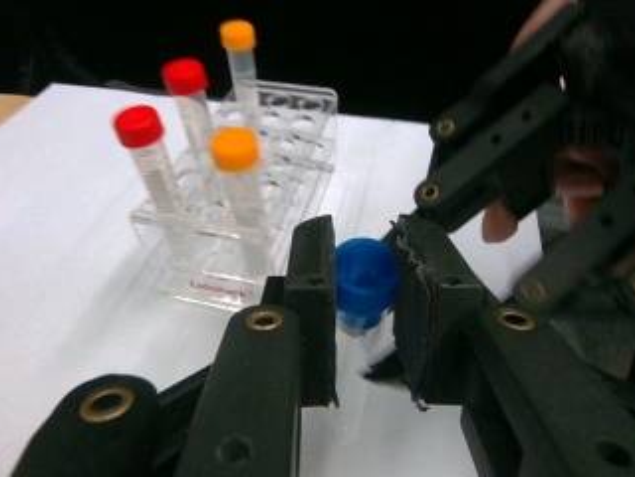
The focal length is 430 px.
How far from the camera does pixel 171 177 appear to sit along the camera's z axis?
0.729 feet

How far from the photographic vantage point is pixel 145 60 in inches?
45.40

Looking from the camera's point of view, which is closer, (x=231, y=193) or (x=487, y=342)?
(x=487, y=342)

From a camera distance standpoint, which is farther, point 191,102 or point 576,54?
point 191,102

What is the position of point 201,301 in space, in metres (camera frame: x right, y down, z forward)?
(-0.075, 0.040, 0.278)

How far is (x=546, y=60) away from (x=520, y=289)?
71mm

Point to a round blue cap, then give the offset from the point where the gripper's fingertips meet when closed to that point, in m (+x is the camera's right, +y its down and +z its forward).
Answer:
(364, 281), offset (-0.002, 0.002, -0.022)

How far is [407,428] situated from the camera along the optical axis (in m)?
0.224

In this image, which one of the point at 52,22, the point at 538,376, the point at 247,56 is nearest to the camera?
the point at 538,376

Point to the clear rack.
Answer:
[300,128]

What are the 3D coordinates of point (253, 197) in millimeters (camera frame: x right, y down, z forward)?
(-32, -20, 212)

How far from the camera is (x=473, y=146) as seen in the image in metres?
0.130

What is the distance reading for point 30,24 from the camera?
1172mm

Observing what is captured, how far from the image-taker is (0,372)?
0.809ft

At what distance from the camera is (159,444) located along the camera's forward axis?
6.3 centimetres

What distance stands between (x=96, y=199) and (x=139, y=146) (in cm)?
17.9

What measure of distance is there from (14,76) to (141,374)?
1.360 meters

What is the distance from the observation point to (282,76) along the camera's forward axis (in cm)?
99.0

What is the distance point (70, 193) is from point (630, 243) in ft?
1.236
